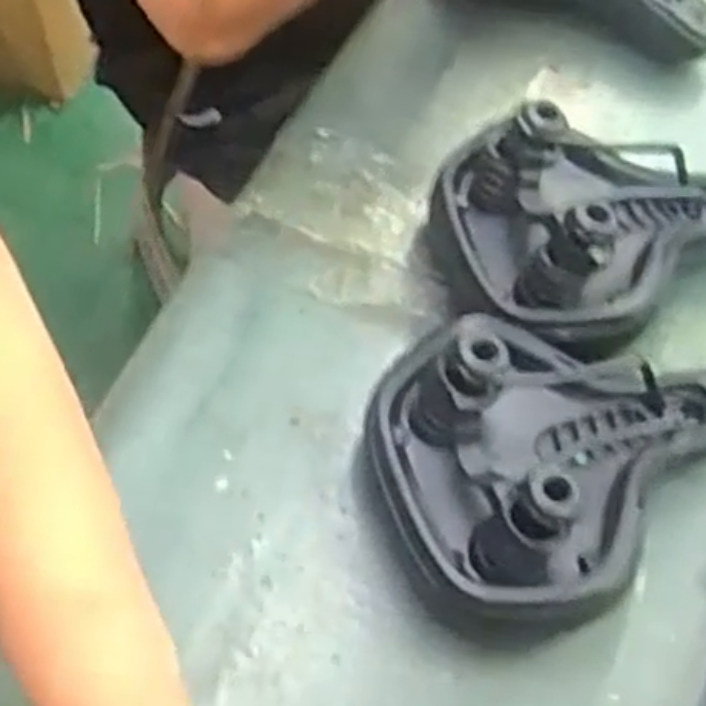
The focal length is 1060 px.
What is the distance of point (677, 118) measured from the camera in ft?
2.861

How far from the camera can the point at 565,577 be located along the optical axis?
59.8 cm

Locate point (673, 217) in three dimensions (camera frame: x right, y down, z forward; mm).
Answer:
(225, -96, 751)

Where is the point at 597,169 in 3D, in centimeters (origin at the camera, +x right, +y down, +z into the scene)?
(17.1, -12.8, 74.3)

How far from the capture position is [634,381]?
0.666 m

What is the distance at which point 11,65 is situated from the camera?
1.796 metres

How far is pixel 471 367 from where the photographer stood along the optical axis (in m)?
0.598

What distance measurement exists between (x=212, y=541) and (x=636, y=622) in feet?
0.853

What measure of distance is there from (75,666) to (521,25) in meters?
0.723

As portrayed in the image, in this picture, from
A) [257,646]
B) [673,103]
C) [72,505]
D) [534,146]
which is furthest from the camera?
[673,103]

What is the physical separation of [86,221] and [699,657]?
134.6 centimetres

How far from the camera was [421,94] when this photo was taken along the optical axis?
0.873 meters

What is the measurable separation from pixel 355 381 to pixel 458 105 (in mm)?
278

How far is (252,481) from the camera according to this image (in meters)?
0.673

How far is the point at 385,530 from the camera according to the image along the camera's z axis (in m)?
0.663

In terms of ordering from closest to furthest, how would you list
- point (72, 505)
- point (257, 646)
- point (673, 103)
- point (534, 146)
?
1. point (72, 505)
2. point (257, 646)
3. point (534, 146)
4. point (673, 103)

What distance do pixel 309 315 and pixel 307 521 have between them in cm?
15.3

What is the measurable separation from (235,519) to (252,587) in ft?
0.140

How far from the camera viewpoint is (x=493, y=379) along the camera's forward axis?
602 mm

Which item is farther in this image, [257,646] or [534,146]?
[534,146]

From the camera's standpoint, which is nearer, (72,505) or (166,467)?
(72,505)

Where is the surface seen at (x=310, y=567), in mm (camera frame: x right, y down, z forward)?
(-26, 129, 652)

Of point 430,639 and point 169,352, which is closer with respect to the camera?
point 430,639
